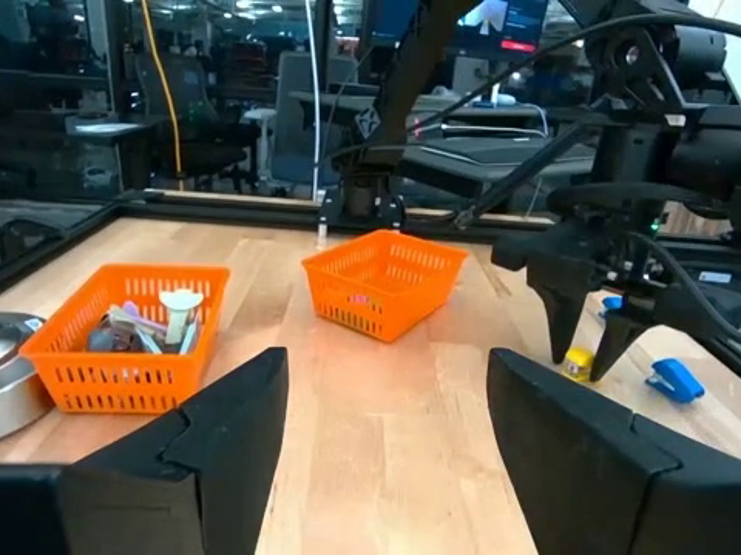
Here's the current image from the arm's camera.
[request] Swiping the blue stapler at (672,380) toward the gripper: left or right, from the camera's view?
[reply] Left.
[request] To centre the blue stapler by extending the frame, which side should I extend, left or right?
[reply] Right.
